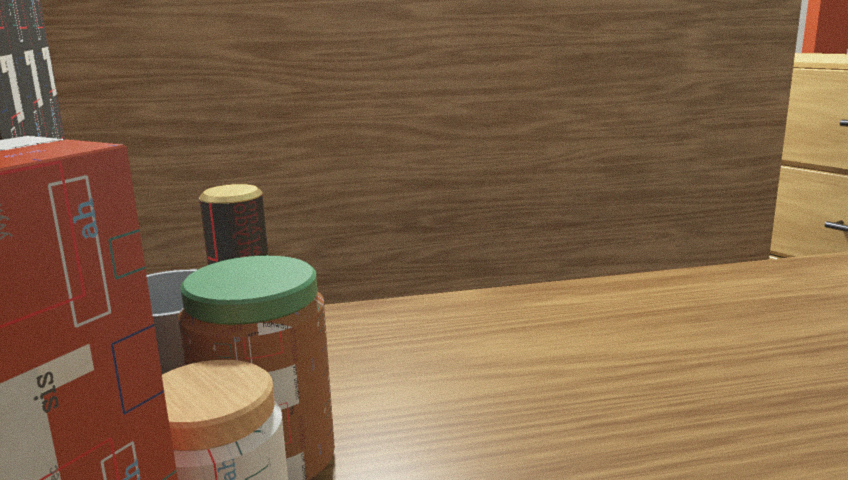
(1) From the camera's point of view, is the spot at pixel <295, 384> or the spot at pixel <104, 18> farther away?
Solution: The spot at pixel <104, 18>.
(2) Now find how far the spot at pixel <222, 240> is from the jar @ <272, 337>.
Solution: 9.0 in.
(3) What's the z-distance of the jar @ <272, 337> from the camera?
Solution: 15.3 in.
